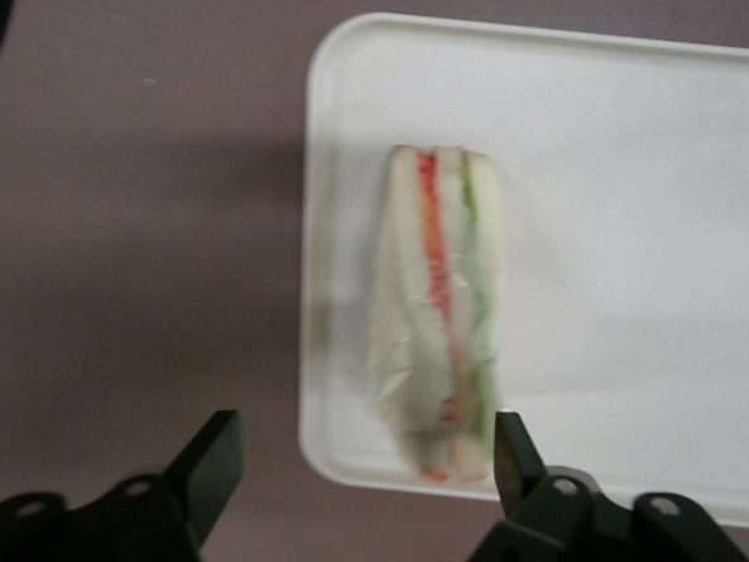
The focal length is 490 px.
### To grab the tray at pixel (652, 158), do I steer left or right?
Right.

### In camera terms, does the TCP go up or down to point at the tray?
Up.

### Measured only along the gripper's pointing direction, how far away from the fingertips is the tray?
Around 9.9 cm.

